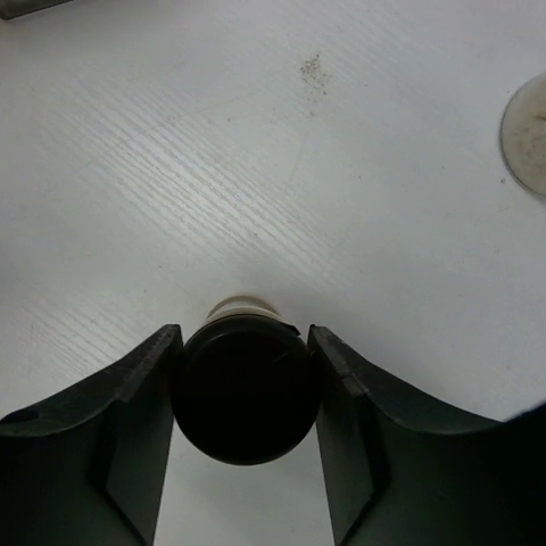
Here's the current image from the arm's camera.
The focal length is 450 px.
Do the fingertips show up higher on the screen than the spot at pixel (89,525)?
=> yes
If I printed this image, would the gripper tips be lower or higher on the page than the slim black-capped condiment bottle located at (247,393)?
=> higher
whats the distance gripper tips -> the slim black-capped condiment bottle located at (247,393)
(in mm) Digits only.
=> 36
